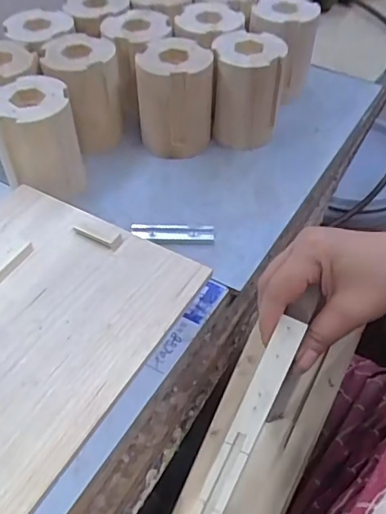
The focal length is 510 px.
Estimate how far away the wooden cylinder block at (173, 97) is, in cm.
55.5
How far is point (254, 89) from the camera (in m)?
0.524
